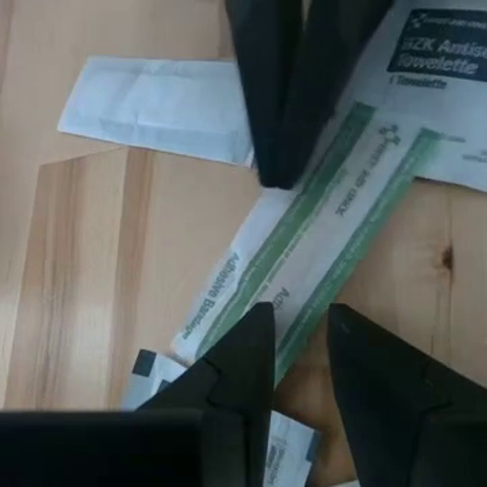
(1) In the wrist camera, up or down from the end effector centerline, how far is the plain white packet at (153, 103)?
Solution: Jog 4.8 cm up.
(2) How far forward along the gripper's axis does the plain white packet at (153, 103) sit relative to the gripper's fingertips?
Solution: Close to 6.0 cm.
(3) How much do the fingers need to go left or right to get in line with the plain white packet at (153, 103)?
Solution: Maybe 4.9 cm left.
